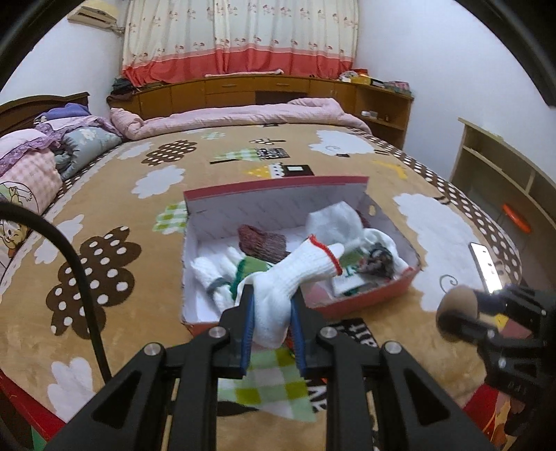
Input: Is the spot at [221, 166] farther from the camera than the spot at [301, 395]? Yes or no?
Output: Yes
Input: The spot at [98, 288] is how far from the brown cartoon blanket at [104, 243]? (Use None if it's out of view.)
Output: Approximately 119 millimeters.
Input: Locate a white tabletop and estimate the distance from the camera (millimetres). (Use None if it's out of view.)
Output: None
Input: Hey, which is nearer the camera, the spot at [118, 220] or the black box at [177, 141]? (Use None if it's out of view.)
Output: None
